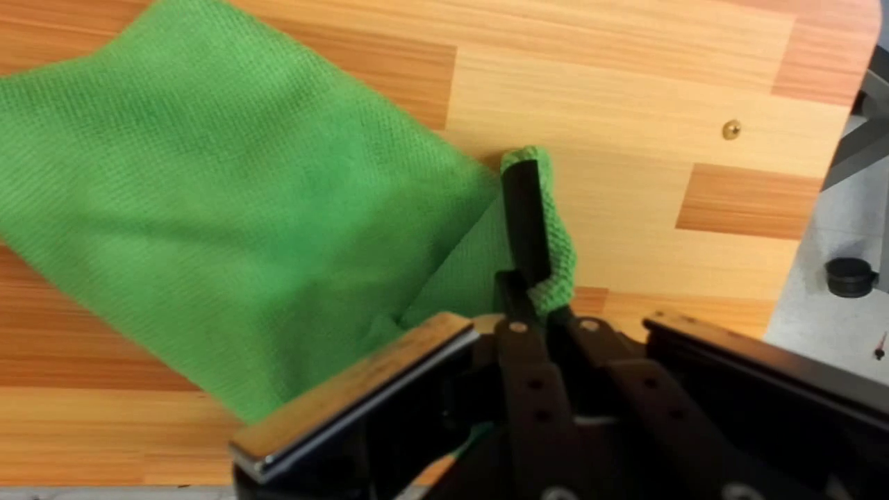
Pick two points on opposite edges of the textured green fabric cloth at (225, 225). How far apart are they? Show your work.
True size ≈ 13.1 cm
Endpoints: (143, 346), (334, 67)
Apparent size = sqrt((334 - 143)^2 + (346 - 67)^2) = 338 px
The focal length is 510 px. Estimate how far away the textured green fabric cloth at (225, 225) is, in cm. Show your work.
Depth = focal length * true size / apparent size = 510 * 13.1 / 338 = 19.8 cm
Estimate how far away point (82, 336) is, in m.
0.21
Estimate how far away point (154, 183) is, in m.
0.18
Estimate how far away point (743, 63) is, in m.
0.21
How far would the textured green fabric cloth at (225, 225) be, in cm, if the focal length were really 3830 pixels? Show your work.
Depth = focal length * true size / apparent size = 3830 * 13.1 / 338 = 148.4 cm
